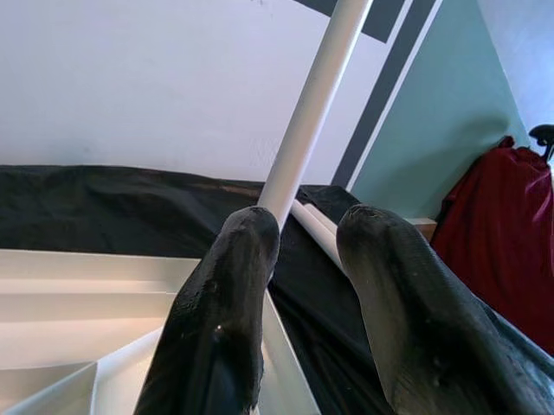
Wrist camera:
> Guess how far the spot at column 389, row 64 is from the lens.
About 80.5 cm.
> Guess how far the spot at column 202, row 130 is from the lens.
About 59.8 cm.
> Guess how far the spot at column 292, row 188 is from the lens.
About 33.5 cm.
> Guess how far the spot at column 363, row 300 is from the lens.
About 8.4 cm.
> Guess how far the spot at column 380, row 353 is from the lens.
About 7.3 cm.
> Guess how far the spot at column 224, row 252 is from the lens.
About 7.4 cm.
